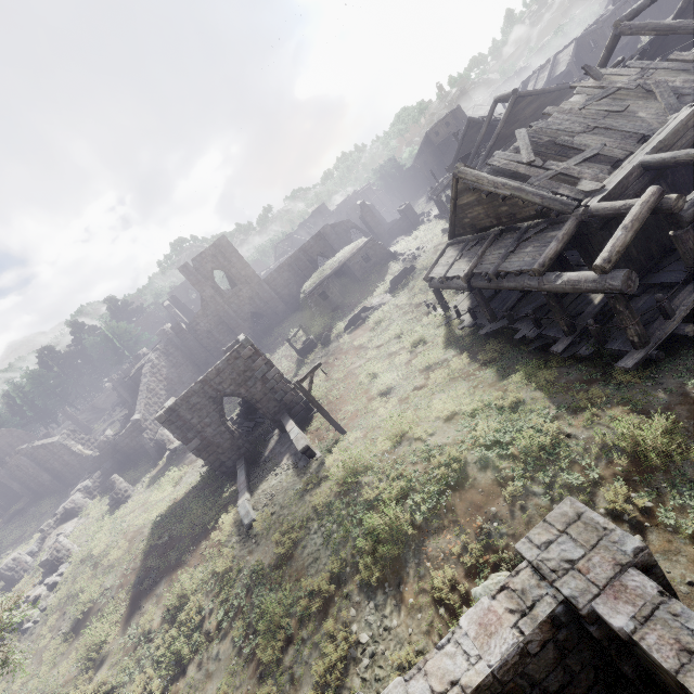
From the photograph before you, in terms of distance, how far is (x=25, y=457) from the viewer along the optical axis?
108 feet

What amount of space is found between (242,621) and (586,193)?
56.9 feet

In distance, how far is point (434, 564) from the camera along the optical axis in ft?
27.9

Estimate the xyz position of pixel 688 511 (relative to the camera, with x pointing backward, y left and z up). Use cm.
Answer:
(-654, -643, -310)

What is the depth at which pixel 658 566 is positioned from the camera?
190 inches

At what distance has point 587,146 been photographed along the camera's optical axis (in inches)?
490

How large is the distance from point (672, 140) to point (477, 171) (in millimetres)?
5892

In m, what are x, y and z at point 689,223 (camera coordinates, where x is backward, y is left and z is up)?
(-8.95, -8.83, 3.18)

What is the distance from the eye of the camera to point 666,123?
1157 centimetres

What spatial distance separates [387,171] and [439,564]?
82.5m

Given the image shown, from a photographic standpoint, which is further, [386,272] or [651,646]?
[386,272]

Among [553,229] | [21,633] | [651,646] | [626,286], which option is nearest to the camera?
[651,646]

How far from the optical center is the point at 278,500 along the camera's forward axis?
1337cm

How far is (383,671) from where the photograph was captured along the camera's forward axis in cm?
739

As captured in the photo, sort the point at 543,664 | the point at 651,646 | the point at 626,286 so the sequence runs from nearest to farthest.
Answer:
the point at 651,646 → the point at 543,664 → the point at 626,286

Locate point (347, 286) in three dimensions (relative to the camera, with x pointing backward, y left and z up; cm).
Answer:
(-3344, -5, 580)

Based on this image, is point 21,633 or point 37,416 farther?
point 37,416

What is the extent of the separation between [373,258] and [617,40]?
68.1ft

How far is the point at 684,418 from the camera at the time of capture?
775 cm

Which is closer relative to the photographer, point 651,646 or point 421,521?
point 651,646

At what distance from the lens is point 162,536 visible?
16.3 meters

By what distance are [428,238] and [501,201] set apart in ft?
65.0

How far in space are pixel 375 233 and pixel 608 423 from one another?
121 ft
